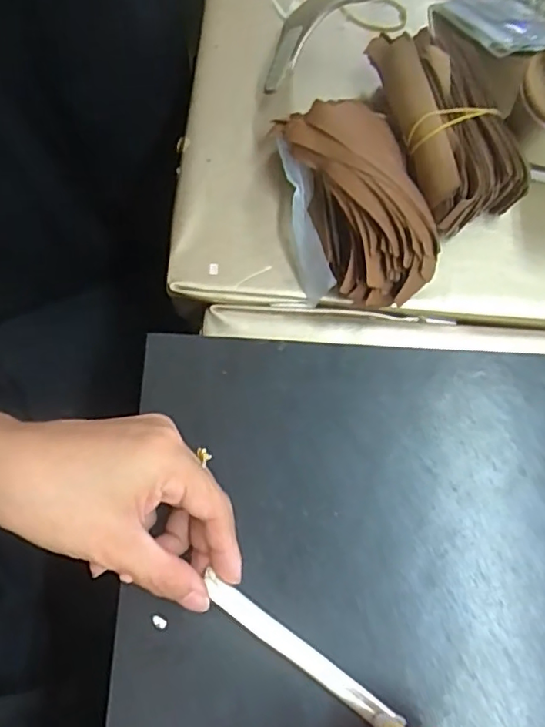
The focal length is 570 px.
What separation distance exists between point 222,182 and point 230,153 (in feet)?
0.082

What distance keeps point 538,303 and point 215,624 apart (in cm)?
28.2

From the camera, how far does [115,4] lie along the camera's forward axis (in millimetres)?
359

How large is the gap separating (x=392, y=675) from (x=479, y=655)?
0.045 m

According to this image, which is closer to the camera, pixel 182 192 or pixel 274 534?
pixel 274 534

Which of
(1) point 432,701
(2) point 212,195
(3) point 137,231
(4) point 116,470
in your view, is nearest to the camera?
(4) point 116,470

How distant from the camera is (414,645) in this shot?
0.296m

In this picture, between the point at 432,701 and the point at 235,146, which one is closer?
the point at 432,701

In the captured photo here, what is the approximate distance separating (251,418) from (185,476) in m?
0.083

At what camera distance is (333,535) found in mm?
311

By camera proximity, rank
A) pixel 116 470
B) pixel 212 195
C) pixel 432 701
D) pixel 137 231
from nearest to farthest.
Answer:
pixel 116 470, pixel 432 701, pixel 212 195, pixel 137 231

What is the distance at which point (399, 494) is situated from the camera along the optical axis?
31.6 centimetres

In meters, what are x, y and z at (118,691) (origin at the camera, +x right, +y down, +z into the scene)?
(-0.076, 0.162, 0.288)

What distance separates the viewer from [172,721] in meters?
0.288

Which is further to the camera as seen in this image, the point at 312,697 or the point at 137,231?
the point at 137,231

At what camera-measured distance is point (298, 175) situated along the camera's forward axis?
36.9cm

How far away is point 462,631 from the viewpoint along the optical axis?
297 millimetres

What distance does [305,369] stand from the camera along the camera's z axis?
337 mm

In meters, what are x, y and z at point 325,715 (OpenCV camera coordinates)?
(0.027, 0.175, 0.289)

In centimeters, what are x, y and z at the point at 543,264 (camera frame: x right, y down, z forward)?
(18.4, -6.7, 38.7)

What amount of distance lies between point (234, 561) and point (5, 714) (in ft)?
0.748

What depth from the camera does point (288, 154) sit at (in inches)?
14.37

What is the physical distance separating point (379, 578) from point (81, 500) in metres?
0.160
